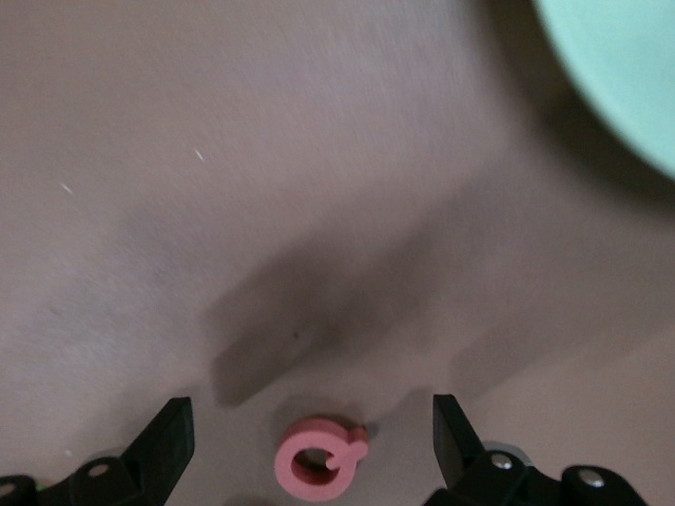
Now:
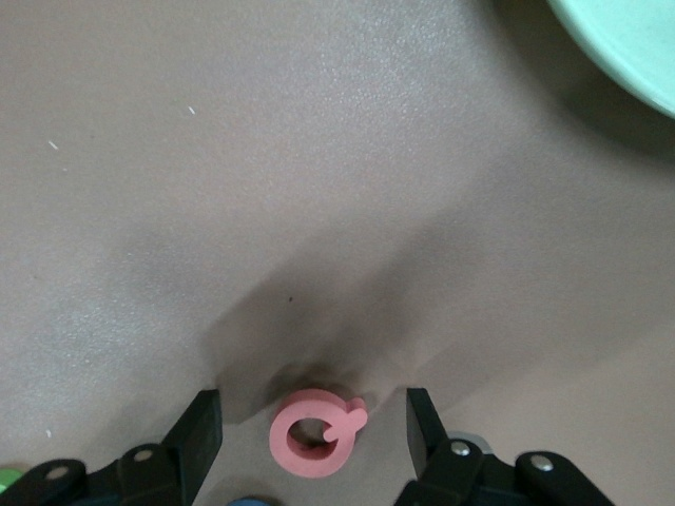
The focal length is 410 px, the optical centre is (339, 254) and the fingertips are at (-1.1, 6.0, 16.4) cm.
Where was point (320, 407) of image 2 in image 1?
[322, 438]
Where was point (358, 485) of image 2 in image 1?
out of view
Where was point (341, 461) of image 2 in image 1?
[342, 487]
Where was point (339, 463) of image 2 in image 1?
[340, 489]
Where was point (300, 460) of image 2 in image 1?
[303, 485]
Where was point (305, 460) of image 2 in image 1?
[308, 485]
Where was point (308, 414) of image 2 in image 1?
[311, 444]
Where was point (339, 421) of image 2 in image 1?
[340, 451]
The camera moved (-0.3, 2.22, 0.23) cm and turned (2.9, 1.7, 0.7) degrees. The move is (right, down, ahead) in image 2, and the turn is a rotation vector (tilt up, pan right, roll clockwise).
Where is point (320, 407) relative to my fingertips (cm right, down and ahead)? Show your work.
In image 1: (322, 438)
Lens distortion: small
With the camera's turn undone = (322, 438) rotated by (-2.9, -1.7, -0.7) degrees = (312, 464)
Parallax in y = 464 − 407 = 57 px
Pixels from centre = 464 − 254 = 210 px
Depth = (focal length × move down − pixels from centre × move ahead) ÷ parallax = (410 × 2.22 − 210 × 0.23) ÷ 57 = (910.2 − 48.3) ÷ 57 = 861.9 ÷ 57 = 15.1 cm
Right of the camera = (x − centre x) × depth ÷ focal length = (320 − 339) × 15.1 ÷ 410 = -0.7 cm
Down from the camera = (y − centre y) × depth ÷ focal length = (407 − 254) × 15.1 ÷ 410 = 5.6 cm
From the fingertips = (right, down, depth) − fingertips = (-0.7, 5.6, 15.1) − (-1.1, 6.0, 16.4) = (0.4, -0.4, -1.3) cm
Between the fingers? yes
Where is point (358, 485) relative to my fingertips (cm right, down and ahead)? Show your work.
In image 1: out of view, so can't triangulate
Estimated depth ≈ 16.4 cm
Right of the camera = (x − centre x) × depth ÷ focal length = (358 − 339) × 16.4 ÷ 410 = 0.8 cm
Down from the camera = (y − centre y) × depth ÷ focal length = (485 − 254) × 16.4 ÷ 410 = 9.2 cm
From the fingertips = (right, down, depth) − fingertips = (0.8, 9.2, 16.4) − (-1.1, 6.0, 16.4) = (1.9, 3.2, 0.0) cm
Between the fingers? no
